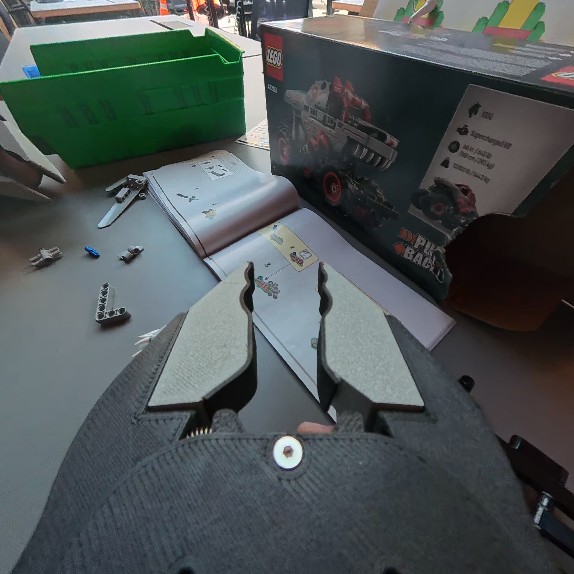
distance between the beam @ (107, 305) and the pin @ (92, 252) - 79 mm
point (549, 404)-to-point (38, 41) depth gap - 756 mm
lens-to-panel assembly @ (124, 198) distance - 301 mm
